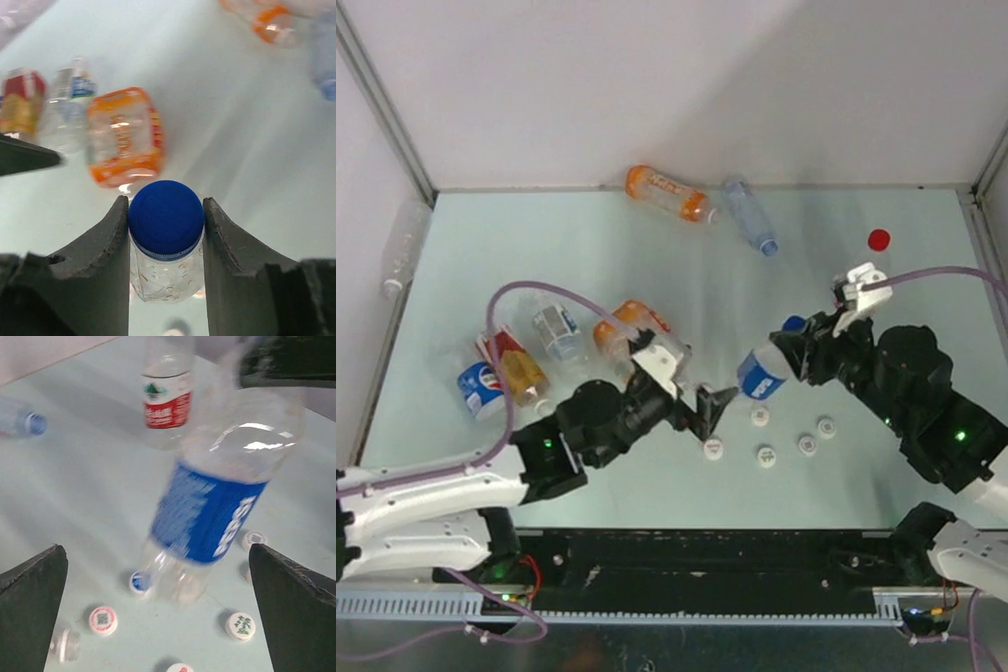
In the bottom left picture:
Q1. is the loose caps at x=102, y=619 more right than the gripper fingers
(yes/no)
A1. No

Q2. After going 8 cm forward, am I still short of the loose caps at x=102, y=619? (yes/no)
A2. No

